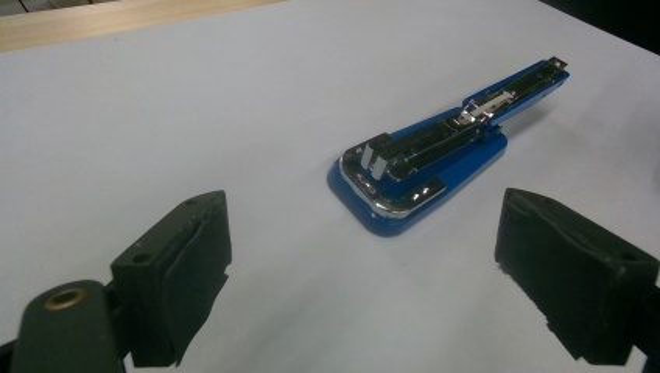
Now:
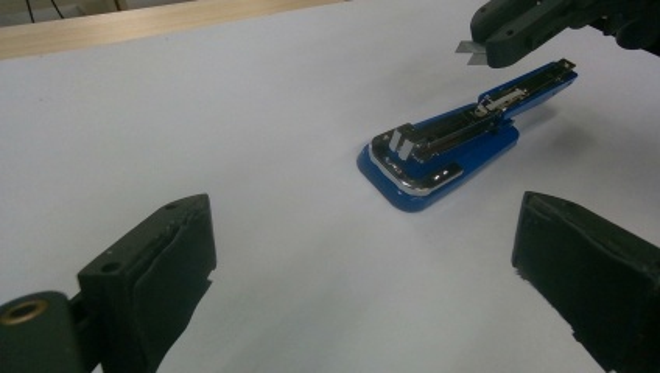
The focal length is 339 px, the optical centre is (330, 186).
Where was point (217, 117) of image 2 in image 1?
[169, 130]
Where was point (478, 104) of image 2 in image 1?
[462, 110]
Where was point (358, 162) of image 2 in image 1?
[329, 179]
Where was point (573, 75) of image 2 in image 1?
[565, 75]
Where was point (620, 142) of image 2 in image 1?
[614, 146]
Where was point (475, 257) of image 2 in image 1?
[459, 287]
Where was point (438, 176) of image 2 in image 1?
[417, 195]
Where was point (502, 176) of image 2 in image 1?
[488, 189]
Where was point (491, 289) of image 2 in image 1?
[477, 326]
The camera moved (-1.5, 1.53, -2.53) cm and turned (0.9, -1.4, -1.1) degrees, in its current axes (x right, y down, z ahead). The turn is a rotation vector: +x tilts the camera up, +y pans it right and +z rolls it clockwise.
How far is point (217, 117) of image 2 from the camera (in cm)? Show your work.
Same point in image 1: (169, 130)
Lens distortion: small
Corrected for the turn = (169, 130) rotated by (-0.9, 1.4, 1.1) degrees = (180, 133)
Parallax in x = 180 - 217 = -37 px
Pixels from centre = 180 - 330 = -150 px
Depth = (focal length × move right - pixels from centre × move ahead) / parallax = (339 × (-1.5) - (-150) × (-2.53)) / (-37) = (-508.5 - 379.5) / (-37) = -888 / (-37) = 24.0 cm
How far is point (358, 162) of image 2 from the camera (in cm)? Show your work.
Same point in image 1: (329, 179)
Lens distortion: small
Corrected for the turn = (329, 179) rotated by (-0.9, 1.4, 1.1) degrees = (337, 184)
Parallax in y = 184 - 162 = 22 px
Pixels from centre = 184 - 186 = -2 px
Depth = (focal length × move down - pixels from centre × move ahead) / parallax = (339 × 1.53 - (-2) × (-2.53)) / 22 = (518.67 - 5.06) / 22 = 513.61 / 22 = 23.3 cm
